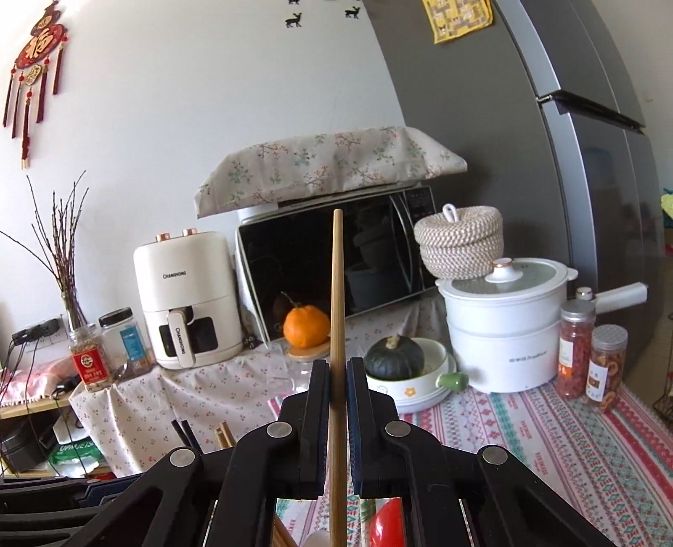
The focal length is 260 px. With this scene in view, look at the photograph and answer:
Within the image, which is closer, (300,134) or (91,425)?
(91,425)

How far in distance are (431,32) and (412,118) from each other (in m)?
0.329

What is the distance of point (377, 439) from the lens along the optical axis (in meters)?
0.078

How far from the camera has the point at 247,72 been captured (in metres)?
0.845

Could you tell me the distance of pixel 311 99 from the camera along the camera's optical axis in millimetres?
918

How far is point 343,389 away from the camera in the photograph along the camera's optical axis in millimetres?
114

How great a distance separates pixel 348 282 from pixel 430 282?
0.214 m

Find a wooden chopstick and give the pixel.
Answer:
[337,295]

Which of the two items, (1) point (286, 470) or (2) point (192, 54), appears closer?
(1) point (286, 470)

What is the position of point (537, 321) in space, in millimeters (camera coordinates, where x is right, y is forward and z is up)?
(295, 390, -56)

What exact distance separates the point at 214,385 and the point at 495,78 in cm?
99.5

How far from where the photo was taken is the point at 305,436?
7.7 cm

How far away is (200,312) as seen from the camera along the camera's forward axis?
0.629m

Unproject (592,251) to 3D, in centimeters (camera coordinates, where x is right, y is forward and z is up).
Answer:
(54.1, 49.5, 6.7)

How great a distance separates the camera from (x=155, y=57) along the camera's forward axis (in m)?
0.732

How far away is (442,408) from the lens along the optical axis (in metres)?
0.471

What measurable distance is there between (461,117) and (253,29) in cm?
80.7

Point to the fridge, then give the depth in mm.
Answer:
(547, 168), 545 mm
